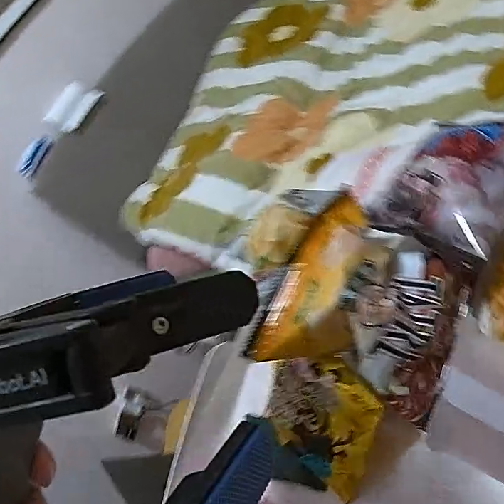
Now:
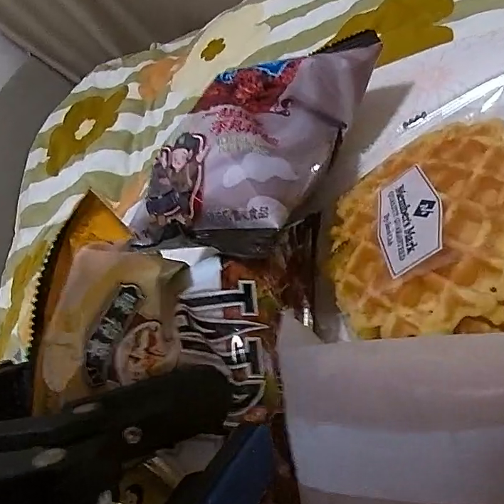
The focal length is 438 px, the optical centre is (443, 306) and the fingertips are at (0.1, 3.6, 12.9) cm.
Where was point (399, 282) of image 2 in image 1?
out of view
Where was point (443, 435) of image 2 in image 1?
out of view
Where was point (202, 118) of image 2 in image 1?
[440, 164]
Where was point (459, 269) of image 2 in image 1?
out of view
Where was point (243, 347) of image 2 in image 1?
[429, 315]
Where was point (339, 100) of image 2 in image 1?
out of view
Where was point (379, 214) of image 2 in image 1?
out of view
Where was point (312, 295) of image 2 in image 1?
[472, 294]
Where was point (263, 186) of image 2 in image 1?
[476, 226]
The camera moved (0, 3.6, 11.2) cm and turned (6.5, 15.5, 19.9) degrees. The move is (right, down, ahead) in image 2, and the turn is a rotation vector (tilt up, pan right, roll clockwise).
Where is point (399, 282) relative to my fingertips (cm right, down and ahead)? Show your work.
Same point in image 1: out of view, so can't triangulate
Depth by eye ≈ 13.6 cm
Right of the camera = (x - centre x) × depth / focal length = (399 - 443) × 13.6 / 438 = -1.4 cm
Down from the camera = (y - centre y) × depth / focal length = (282 - 306) × 13.6 / 438 = -0.7 cm
Offset = (right, down, depth) - fingertips = (-1.4, -0.7, 13.6) - (0.1, 3.6, 12.9) = (-1.5, -4.3, 0.7) cm
Between the fingers? no
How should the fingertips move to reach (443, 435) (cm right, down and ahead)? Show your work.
Same point in image 1: out of view, so can't triangulate
Depth by eye ≈ 9.7 cm
Right of the camera = (x - centre x) × depth / focal length = (443 - 443) × 9.7 / 438 = 0.0 cm
Down from the camera = (y - centre y) × depth / focal length = (435 - 306) × 9.7 / 438 = 2.9 cm
Offset = (right, down, depth) - fingertips = (0.0, 2.9, 9.7) - (0.1, 3.6, 12.9) = (-0.1, -0.7, -3.2) cm
Between the fingers? maybe
